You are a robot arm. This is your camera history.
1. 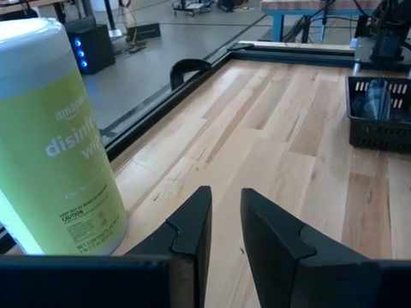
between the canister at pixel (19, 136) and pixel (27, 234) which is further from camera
Pixel (27, 234) is the more distant one.
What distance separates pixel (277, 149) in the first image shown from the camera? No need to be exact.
Roughly 41 centimetres from the viewpoint.
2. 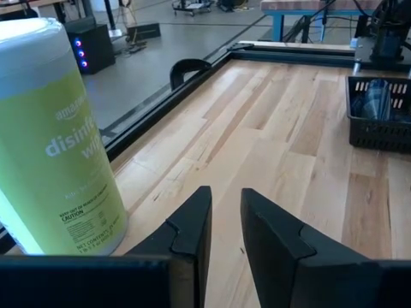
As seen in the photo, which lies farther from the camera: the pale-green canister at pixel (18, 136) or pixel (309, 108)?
Pixel (309, 108) is more distant.
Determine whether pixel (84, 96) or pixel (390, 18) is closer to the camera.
Pixel (84, 96) sits closer.
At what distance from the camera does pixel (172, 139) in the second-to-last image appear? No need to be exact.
I'd say 46 centimetres.
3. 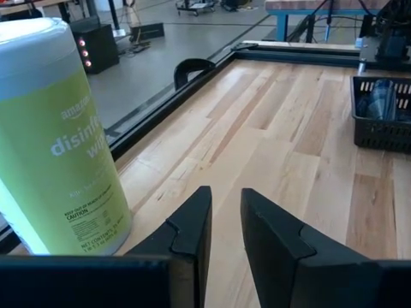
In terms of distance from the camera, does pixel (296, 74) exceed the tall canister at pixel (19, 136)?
Yes.
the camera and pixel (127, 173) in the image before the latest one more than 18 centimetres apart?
Yes.
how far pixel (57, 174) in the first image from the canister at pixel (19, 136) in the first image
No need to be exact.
Somewhere around 4 centimetres.
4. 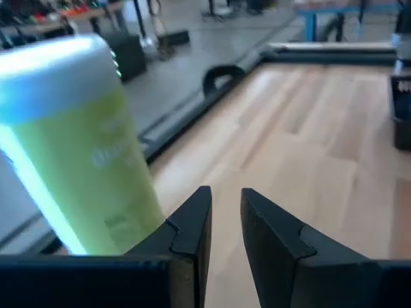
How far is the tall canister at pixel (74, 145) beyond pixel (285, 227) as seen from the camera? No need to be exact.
Roughly 12 centimetres farther from the camera.
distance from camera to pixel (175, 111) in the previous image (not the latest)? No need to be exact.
Roughly 54 centimetres.
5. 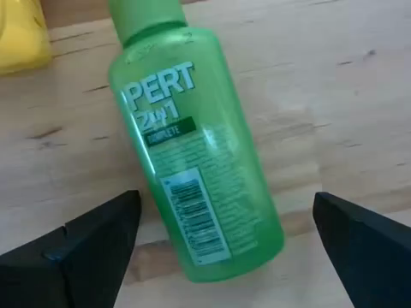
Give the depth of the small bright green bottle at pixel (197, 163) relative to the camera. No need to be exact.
Roughly 9 centimetres from the viewpoint.
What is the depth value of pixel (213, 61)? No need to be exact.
Looks like 9 centimetres.
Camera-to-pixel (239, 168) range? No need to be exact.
Roughly 9 centimetres.
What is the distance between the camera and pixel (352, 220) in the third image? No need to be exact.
About 30 centimetres.
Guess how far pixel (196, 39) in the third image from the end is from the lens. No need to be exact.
Close to 424 centimetres.
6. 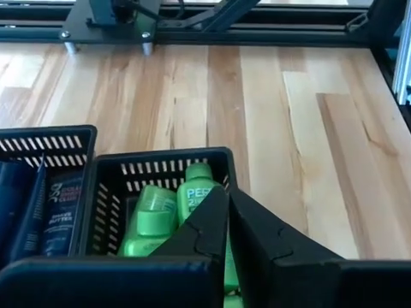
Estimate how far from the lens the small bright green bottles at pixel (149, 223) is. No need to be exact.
The small bright green bottles at pixel (149, 223) sits about 19 centimetres away.
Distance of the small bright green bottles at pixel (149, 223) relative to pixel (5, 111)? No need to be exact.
Best guess: 25 centimetres.
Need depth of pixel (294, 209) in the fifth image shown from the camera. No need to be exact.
It's roughly 12 centimetres from the lens.
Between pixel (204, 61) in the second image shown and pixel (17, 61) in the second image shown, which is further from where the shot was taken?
Pixel (204, 61) in the second image shown, by depth.
